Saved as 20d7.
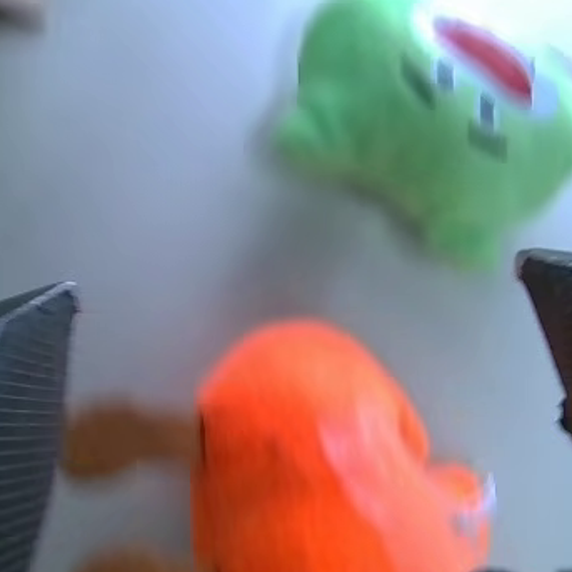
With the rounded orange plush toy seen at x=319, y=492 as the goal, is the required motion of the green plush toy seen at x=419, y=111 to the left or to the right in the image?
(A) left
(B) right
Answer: A
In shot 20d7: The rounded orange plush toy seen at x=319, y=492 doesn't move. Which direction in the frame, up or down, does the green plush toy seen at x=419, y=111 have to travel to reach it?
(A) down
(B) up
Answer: A
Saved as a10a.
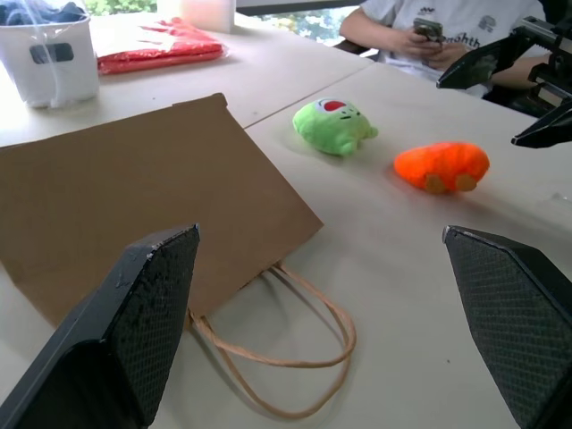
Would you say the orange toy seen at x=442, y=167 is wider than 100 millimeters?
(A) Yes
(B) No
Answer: B
